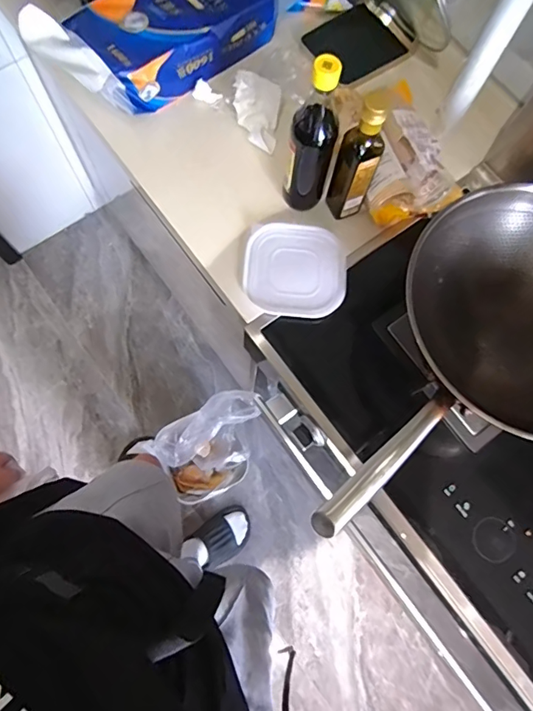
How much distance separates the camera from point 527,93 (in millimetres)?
771

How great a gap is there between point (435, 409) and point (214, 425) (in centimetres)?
69.8

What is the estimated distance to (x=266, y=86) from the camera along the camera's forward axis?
74.0 centimetres

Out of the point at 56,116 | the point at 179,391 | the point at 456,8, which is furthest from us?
the point at 179,391

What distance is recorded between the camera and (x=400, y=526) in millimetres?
666

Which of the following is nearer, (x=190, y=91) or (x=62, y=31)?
(x=62, y=31)

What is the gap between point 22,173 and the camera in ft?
4.588

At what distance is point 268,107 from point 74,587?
72.4 centimetres

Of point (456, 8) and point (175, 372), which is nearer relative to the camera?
point (456, 8)

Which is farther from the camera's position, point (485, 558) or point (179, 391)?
point (179, 391)

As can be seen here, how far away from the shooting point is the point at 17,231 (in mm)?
1566

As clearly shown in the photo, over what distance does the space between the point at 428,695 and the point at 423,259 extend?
4.273ft

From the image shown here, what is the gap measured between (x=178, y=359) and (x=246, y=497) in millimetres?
494

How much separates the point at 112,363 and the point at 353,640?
1.120m

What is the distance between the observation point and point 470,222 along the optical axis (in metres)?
0.623

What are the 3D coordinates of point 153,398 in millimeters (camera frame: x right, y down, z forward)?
(-371, 140, 1521)

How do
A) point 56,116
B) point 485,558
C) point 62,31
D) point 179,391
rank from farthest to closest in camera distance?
1. point 179,391
2. point 56,116
3. point 62,31
4. point 485,558

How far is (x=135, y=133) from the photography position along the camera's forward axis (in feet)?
2.641

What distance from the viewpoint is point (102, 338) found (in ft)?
5.155

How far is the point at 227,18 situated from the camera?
0.754 meters

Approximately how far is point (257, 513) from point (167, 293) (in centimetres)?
81.9

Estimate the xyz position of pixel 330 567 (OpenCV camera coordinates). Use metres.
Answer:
(0.192, 0.634, 1.390)

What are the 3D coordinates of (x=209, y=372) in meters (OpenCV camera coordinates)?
(-0.188, 0.057, 1.536)
